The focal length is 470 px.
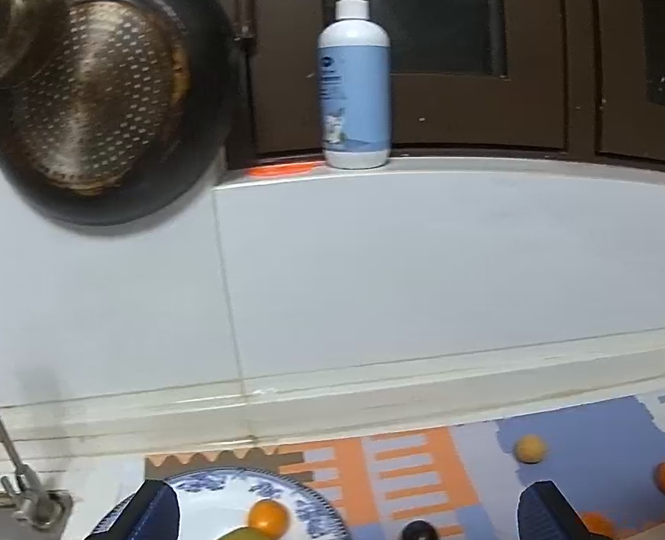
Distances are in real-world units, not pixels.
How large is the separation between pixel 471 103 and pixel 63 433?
55.0 centimetres

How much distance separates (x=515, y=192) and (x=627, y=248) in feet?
0.536

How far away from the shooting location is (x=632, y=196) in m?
0.432

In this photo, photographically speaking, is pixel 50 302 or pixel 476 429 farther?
pixel 476 429

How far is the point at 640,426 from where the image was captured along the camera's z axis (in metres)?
0.407

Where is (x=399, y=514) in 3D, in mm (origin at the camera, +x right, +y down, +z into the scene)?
(54, 195, 340)

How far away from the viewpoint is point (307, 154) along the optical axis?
45.5 centimetres

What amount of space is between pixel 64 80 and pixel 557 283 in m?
0.490

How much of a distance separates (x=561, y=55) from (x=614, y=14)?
0.348 feet

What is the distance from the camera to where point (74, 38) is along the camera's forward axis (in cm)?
28.8

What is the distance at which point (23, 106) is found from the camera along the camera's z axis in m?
0.301

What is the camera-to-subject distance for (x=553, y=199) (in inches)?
16.74

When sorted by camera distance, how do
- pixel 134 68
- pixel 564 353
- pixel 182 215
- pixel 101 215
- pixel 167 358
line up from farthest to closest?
pixel 564 353, pixel 167 358, pixel 182 215, pixel 101 215, pixel 134 68

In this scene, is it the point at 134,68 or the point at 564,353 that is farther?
the point at 564,353

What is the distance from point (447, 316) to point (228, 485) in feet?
0.856

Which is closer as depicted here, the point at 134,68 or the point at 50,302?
the point at 134,68

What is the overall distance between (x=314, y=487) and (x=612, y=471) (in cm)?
28.0

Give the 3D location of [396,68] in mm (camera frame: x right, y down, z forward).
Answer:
(62, -208, 449)

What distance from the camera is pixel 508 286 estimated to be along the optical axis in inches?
17.67

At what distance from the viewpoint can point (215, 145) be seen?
1.193 ft

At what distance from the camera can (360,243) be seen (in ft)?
1.373

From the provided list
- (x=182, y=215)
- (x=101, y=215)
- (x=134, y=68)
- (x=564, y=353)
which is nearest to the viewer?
(x=134, y=68)

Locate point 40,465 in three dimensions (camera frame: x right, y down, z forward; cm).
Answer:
(-32.4, 19.7, 41.0)
